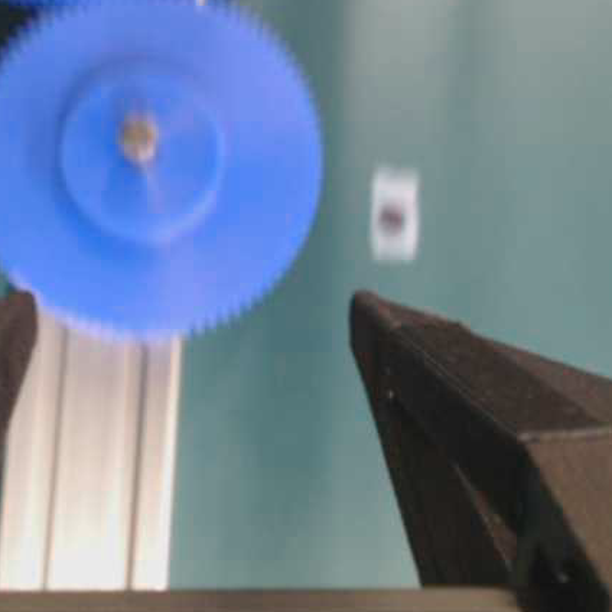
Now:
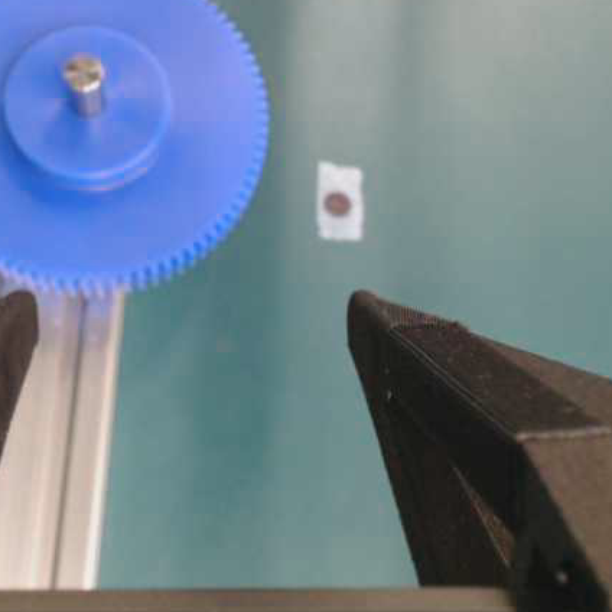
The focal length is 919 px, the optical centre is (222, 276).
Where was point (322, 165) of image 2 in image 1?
[375, 180]
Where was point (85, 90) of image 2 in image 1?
[139, 151]
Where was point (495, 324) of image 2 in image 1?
[547, 340]
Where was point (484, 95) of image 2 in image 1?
[542, 100]
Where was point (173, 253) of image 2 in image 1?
[229, 300]
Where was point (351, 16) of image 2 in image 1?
[406, 18]
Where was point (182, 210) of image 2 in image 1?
[236, 256]
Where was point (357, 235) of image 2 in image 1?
[411, 253]
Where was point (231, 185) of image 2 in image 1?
[284, 229]
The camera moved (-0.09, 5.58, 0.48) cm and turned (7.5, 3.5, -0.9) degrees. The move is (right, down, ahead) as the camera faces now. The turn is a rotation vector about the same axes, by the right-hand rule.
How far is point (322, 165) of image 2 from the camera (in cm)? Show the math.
Match in image 1: (375, 180)
Lens distortion: small
With the camera's turn undone = (375, 180) rotated by (-7.5, -3.5, 0.9) degrees = (318, 303)
Shift in y = 303 - 165 = 138 px
Pixels from centre = 303 - 276 = 27 px
Depth = (focal length * move down - pixels from centre * move ahead) / shift = (919 * 5.58 - 27 * 0.48) / 138 = (5128.02 - 12.96) / 138 = 5115.06 / 138 = 37.1 cm
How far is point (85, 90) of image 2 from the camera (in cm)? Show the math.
Match in image 1: (139, 151)
Lens distortion: small
With the camera's turn undone = (139, 151) rotated by (-7.5, -3.5, 0.9) degrees = (84, 270)
Shift in y = 270 - 90 = 180 px
Pixels from centre = 270 - 276 = -6 px
Depth = (focal length * move down - pixels from centre * move ahead) / shift = (919 * 5.58 - (-6) * 0.48) / 180 = (5128.02 - (-2.88)) / 180 = 5130.9 / 180 = 28.5 cm
